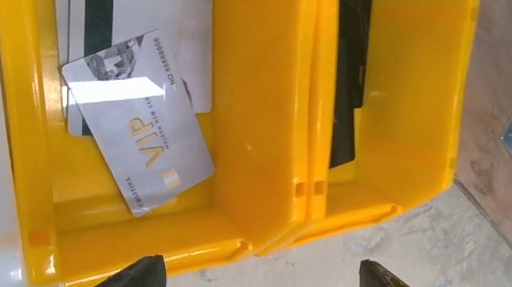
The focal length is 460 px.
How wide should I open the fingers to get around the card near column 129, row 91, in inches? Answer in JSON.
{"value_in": 2.1}

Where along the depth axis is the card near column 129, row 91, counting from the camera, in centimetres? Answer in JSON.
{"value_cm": 23.0}

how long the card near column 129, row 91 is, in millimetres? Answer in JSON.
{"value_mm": 84}

